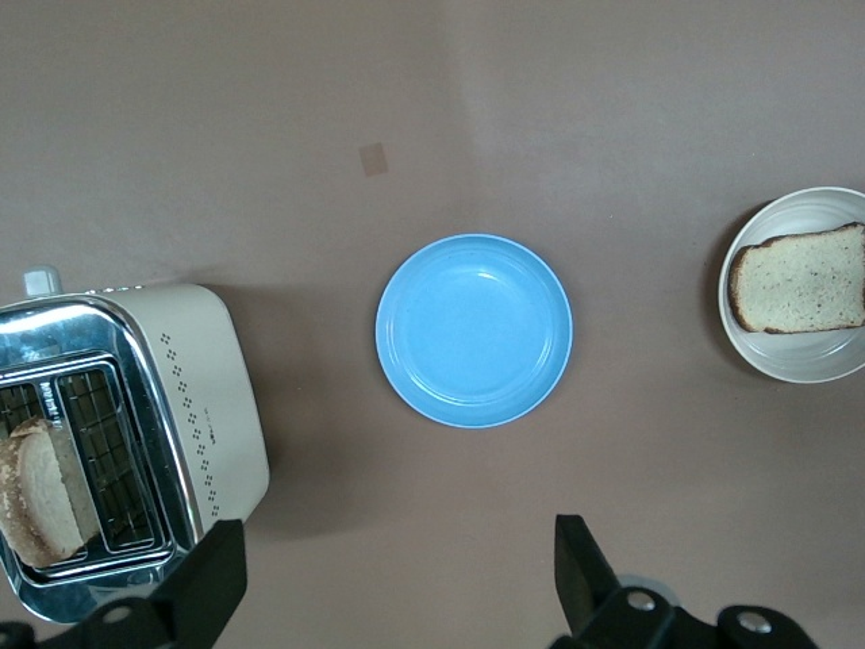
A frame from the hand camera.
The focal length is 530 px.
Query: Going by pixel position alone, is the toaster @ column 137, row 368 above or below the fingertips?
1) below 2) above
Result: 2)
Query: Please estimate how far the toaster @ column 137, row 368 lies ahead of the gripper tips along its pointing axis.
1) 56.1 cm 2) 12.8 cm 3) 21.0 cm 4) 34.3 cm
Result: 3)
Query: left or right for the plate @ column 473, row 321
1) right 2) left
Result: 1)
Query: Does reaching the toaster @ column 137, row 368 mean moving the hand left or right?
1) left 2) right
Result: 1)
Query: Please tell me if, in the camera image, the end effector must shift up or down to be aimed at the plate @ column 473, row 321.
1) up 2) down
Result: 1)
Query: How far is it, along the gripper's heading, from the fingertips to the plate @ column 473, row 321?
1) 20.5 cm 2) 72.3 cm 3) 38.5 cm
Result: 3)
